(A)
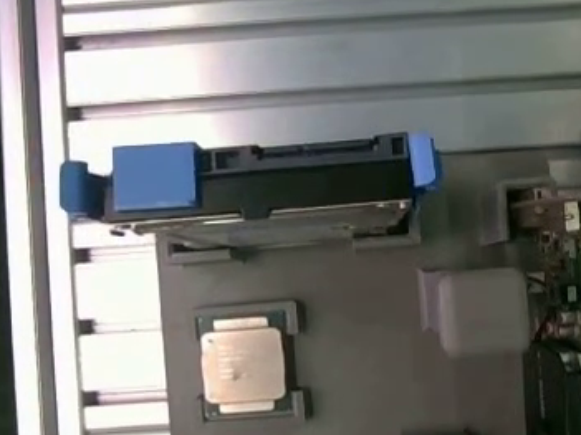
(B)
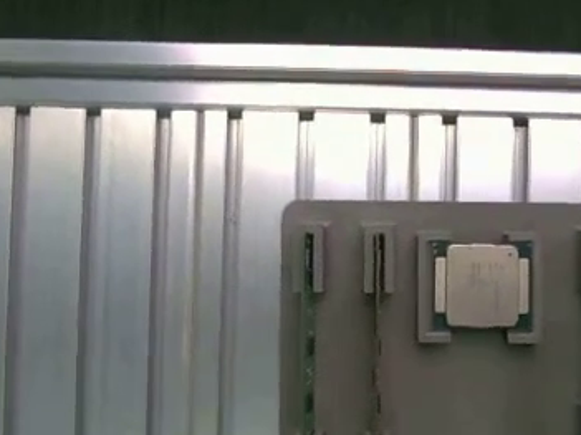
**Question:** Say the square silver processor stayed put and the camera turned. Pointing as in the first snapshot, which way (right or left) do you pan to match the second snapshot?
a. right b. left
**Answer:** b

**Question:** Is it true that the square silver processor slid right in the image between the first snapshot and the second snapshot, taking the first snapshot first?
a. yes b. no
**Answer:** a

